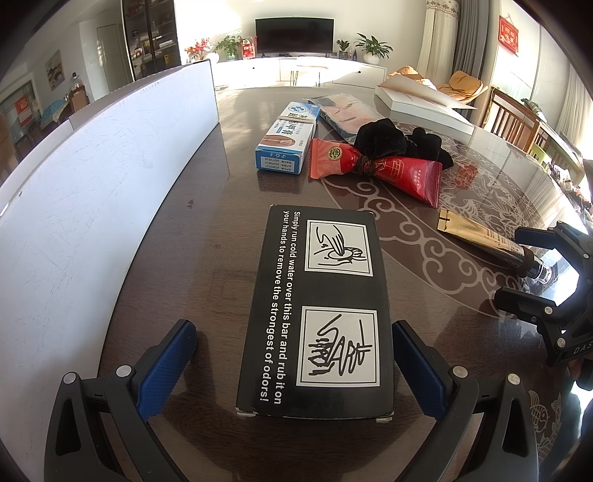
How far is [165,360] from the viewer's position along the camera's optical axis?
76mm

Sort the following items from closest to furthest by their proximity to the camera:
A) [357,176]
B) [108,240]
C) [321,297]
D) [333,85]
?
[321,297] → [108,240] → [357,176] → [333,85]

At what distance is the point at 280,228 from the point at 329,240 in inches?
1.02

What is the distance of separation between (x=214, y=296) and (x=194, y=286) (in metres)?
0.017

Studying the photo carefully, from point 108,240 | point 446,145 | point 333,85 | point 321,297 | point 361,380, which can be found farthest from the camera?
point 333,85

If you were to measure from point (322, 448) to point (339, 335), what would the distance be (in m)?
0.064

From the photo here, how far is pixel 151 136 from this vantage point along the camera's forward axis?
0.472ft

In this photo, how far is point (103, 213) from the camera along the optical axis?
10.8cm

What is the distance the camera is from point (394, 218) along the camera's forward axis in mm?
171

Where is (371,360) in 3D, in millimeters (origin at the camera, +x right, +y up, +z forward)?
(31, -39, 78)

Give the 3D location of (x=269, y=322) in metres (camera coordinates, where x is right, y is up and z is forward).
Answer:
(-0.009, -0.026, 0.089)

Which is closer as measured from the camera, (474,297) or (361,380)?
(361,380)

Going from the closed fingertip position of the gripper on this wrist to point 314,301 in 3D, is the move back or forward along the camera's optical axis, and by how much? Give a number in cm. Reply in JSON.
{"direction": "back", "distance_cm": 3.7}

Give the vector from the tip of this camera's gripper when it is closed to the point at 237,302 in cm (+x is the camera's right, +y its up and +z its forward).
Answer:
(-3.1, 0.8, 0.0)

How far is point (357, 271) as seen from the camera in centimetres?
10.2

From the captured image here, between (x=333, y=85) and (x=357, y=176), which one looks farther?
(x=333, y=85)

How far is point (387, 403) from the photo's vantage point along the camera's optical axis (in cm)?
6.7

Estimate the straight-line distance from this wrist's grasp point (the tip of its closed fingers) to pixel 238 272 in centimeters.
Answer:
4.3

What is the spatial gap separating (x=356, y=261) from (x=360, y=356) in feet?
0.147

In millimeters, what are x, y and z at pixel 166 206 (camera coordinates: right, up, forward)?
(-112, 46, 181)

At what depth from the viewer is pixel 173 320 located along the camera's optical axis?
12.2 cm

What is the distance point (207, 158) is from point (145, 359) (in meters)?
0.220

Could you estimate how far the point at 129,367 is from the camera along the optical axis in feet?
0.210

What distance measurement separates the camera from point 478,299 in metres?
0.127

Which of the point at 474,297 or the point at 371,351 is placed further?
the point at 474,297

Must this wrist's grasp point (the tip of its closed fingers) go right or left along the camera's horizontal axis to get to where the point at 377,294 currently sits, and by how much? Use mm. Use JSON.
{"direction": "right", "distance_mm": 39}

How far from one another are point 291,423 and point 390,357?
5.9cm
